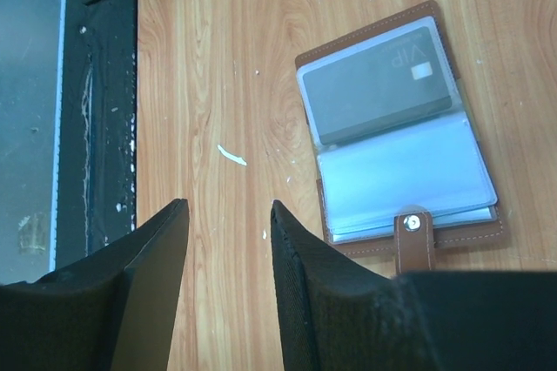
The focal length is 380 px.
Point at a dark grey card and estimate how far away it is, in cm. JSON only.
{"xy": [376, 90], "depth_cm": 24.6}
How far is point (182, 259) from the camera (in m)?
0.135
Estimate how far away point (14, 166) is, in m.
0.478
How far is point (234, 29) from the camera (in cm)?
33.3
